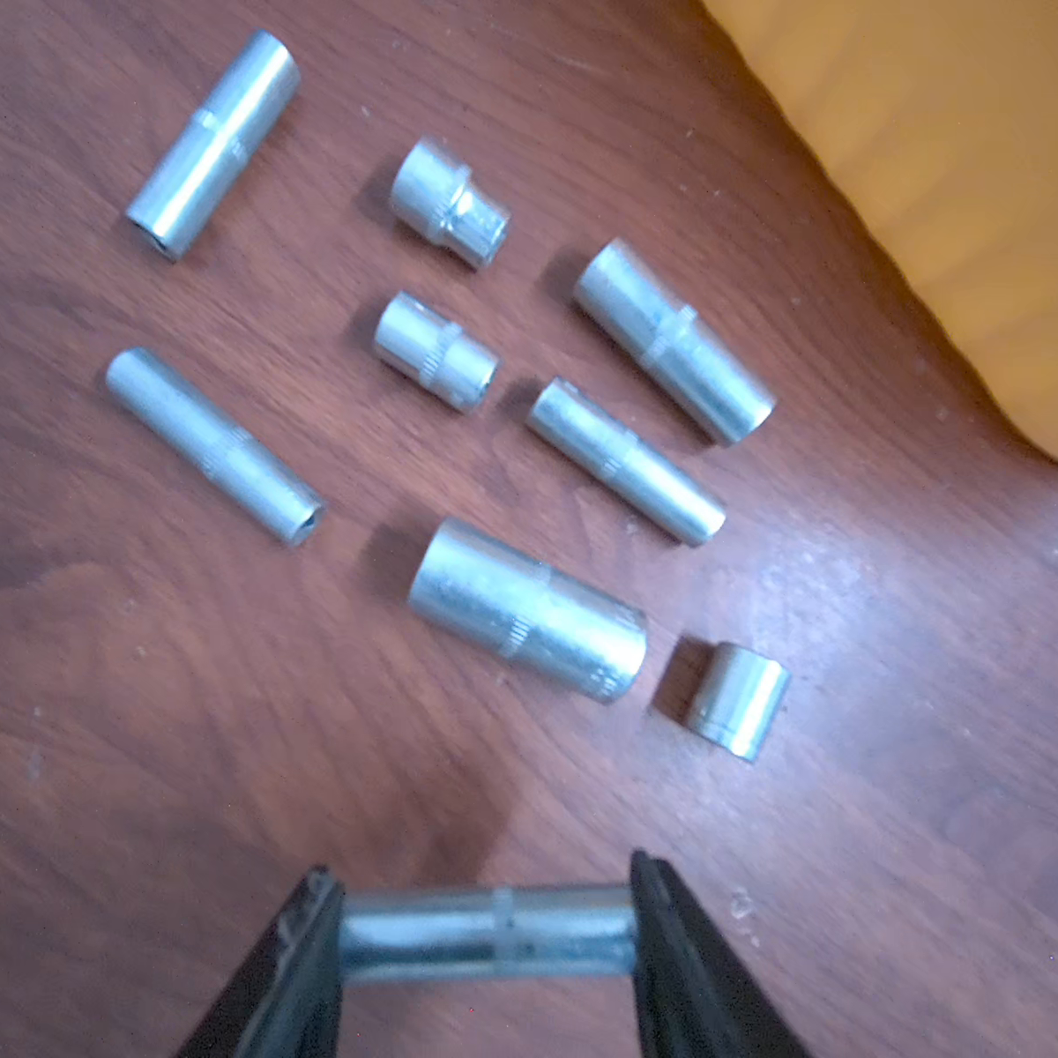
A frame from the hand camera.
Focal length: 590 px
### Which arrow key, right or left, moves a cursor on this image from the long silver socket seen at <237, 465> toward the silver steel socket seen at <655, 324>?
right

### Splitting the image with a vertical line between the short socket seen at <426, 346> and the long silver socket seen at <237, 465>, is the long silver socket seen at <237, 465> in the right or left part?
left

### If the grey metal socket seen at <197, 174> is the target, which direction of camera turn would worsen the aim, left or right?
right

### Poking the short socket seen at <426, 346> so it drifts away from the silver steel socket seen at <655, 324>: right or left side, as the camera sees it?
right

